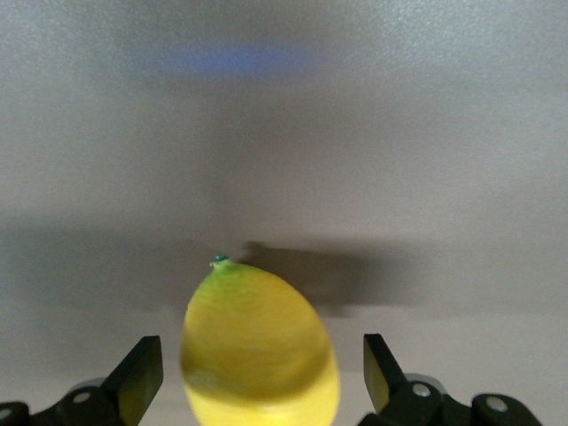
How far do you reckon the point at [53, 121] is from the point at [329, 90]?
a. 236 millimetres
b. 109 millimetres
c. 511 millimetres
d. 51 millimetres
b.

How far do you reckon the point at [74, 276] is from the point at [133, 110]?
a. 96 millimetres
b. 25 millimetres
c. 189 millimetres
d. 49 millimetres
a.

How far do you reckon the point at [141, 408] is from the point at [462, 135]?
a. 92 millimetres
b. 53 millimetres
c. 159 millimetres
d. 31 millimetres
c.

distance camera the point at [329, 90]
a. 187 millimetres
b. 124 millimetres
b.

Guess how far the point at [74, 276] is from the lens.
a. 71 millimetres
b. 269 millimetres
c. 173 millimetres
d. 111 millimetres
c.

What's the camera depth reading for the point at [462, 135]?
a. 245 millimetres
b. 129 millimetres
b.

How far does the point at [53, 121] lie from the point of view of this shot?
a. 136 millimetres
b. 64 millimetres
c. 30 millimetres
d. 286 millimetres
a.

